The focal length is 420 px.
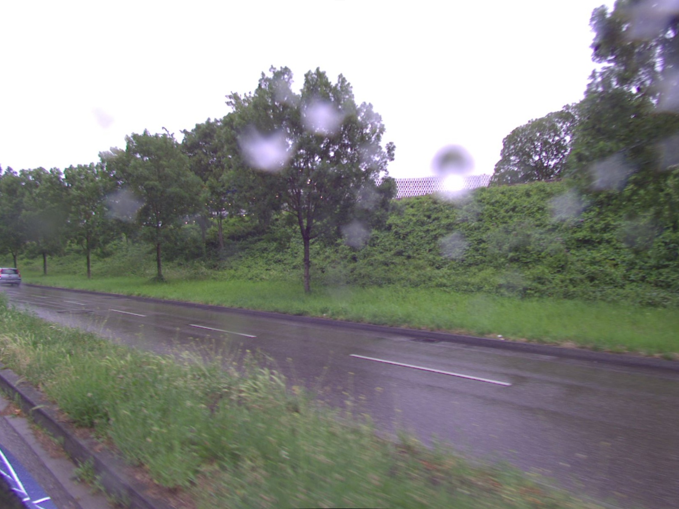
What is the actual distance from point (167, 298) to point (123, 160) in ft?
39.5

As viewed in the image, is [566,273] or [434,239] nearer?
[566,273]

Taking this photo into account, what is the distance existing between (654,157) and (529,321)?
4.55m

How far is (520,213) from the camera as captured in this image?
71.4 ft

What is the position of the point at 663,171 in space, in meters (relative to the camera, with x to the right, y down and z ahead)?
(7.56, -1.88, 9.80)

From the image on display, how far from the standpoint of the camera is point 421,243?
23394 millimetres

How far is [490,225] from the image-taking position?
71.7 ft

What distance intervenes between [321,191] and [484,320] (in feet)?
34.2

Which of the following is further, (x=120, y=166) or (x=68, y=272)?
(x=68, y=272)

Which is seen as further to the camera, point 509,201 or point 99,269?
point 99,269

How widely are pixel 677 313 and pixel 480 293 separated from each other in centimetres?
602

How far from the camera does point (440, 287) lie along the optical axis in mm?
16981

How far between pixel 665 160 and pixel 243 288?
18675 mm

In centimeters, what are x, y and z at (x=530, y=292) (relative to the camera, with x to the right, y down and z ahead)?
(668, 129, 1478)

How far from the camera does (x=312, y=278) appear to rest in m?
23.0

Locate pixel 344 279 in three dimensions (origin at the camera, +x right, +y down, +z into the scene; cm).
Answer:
(29, 122, 2157)

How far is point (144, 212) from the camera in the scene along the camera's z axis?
27.0 m

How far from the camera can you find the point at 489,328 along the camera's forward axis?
9761 mm

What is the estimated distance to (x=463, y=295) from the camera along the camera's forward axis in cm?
1583

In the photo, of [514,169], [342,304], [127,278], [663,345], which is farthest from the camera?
[514,169]

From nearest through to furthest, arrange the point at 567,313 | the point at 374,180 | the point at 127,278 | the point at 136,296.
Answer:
the point at 567,313, the point at 374,180, the point at 136,296, the point at 127,278

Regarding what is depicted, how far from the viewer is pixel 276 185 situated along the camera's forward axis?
17690 mm

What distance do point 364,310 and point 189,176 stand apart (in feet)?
68.3
